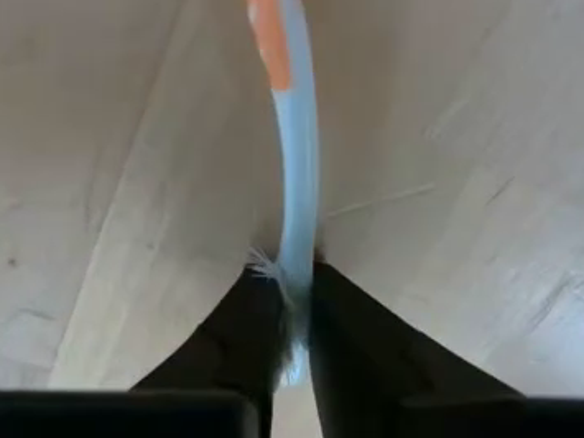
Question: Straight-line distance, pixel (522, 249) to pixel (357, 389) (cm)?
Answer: 5.2

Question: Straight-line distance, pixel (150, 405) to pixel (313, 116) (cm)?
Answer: 5.7

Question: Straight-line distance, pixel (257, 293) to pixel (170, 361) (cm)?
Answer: 2.7

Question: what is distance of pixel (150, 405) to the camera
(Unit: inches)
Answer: 1.4

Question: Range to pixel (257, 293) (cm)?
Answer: 8.9

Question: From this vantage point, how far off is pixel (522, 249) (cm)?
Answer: 10.5

